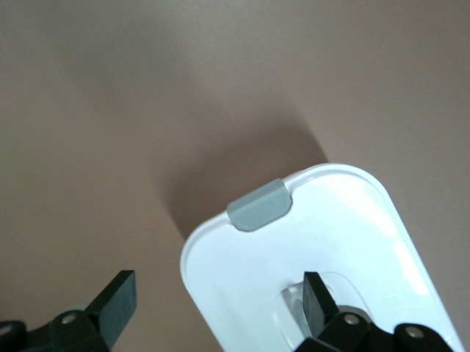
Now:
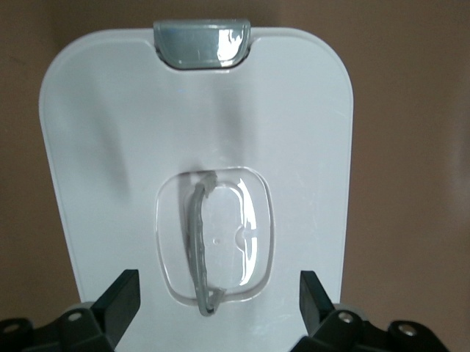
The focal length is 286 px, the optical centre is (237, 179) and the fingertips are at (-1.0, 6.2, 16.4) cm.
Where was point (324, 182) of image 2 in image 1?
[391, 259]
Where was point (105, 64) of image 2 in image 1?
[209, 247]
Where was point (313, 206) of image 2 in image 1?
[391, 278]
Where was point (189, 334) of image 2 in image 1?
out of view
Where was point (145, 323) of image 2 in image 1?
out of view
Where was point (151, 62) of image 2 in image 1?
[234, 234]
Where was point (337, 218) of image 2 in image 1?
[417, 280]
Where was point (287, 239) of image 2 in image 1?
[382, 308]
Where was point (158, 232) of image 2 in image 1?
[281, 329]
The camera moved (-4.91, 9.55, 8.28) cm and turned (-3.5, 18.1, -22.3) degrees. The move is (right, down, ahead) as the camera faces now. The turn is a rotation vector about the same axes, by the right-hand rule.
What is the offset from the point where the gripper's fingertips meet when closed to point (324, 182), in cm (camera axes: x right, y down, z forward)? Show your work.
Same point in image 1: (391, 259)
Lens distortion: small
Without the rotation = (391, 259) rotated by (3.5, -18.1, 22.3) degrees = (256, 265)
Shift in y = 265 − 182 = 83 px
Pixels from centre = 265 − 179 = 86 px
Depth = (focal length × move down − pixels from centre × move ahead) ÷ shift = (286 × 9.55 − 86 × 8.28) ÷ 83 = (2731.3 − 712.08) ÷ 83 = 2019.22 ÷ 83 = 24.3 cm
Right of the camera = (x − centre x) × depth ÷ focal length = (324 − 237) × 24.3 ÷ 286 = 7.4 cm
Down from the camera = (y − centre y) × depth ÷ focal length = (182 − 179) × 24.3 ÷ 286 = 0.3 cm
From the fingertips = (right, down, depth) − fingertips = (7.4, 0.3, 24.3) − (-1.0, 6.2, 16.4) = (8.4, -5.9, 7.9) cm
Between the fingers? no
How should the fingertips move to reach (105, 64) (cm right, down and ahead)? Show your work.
Same point in image 1: (209, 247)
Lens distortion: small
Without the rotation = (209, 247) rotated by (3.5, -18.1, 22.3) degrees = (91, 199)
Shift in y = 199 − 64 = 135 px
Pixels from centre = 199 − 179 = 20 px
Depth = (focal length × move down − pixels from centre × move ahead) ÷ shift = (286 × 9.55 − 20 × 8.28) ÷ 135 = (2731.3 − 165.6) ÷ 135 = 2565.7 ÷ 135 = 19.0 cm
Right of the camera = (x − centre x) × depth ÷ focal length = (105 − 237) × 19.0 ÷ 286 = -8.8 cm
Down from the camera = (y − centre y) × depth ÷ focal length = (64 − 179) × 19.0 ÷ 286 = -7.6 cm
From the fingertips = (right, down, depth) − fingertips = (-8.8, -7.6, 19.0) − (-1.0, 6.2, 16.4) = (-7.8, -13.8, 2.6) cm
Between the fingers? no
